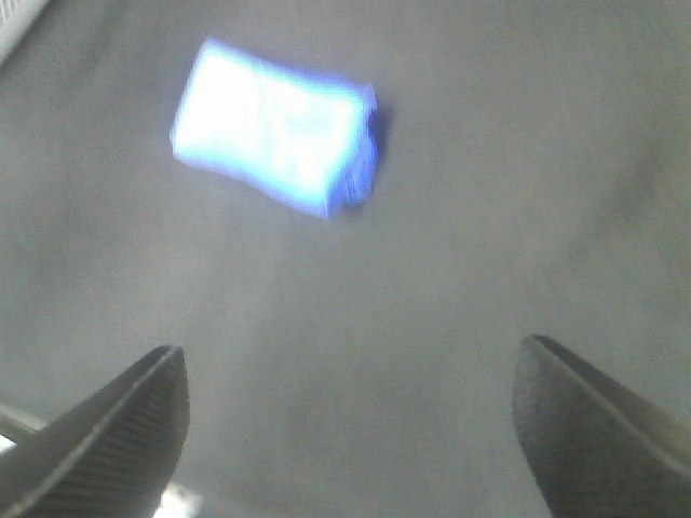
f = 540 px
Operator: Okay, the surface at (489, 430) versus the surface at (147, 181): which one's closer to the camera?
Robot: The surface at (489, 430).
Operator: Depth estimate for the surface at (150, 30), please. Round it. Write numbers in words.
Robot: Fifty-four centimetres.
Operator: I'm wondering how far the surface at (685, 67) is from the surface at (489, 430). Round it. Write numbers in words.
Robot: Thirty-two centimetres.
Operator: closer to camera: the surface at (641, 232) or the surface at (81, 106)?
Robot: The surface at (641, 232).
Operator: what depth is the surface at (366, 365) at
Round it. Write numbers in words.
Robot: Forty-three centimetres.
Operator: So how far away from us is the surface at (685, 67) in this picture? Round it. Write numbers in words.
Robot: Forty-two centimetres.
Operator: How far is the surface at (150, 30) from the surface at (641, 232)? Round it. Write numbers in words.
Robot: Forty-eight centimetres.
